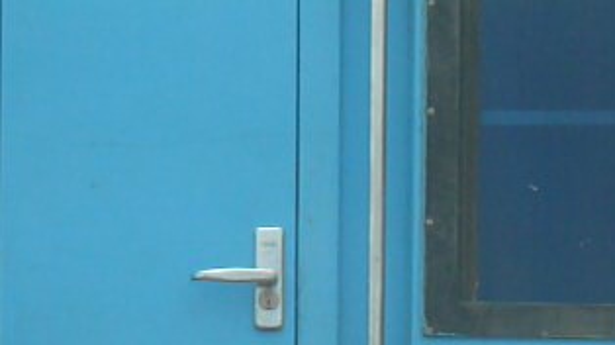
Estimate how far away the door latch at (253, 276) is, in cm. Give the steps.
Edges: (261, 226), (261, 331)
Actual size ≈ 19.0 cm
Size in the image = 331 - 226 = 105 px
Focal length ≈ 7240 px
Distance = focal length * actual size / size in the image = 7240 * 19.0 / 105 = 1310.1 cm
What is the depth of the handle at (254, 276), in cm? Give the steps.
Edges: (261, 226), (261, 331)
Actual size ≈ 19.0 cm
Size in the image = 331 - 226 = 105 px
Distance = focal length * actual size / size in the image = 7240 * 19.0 / 105 = 1310.1 cm
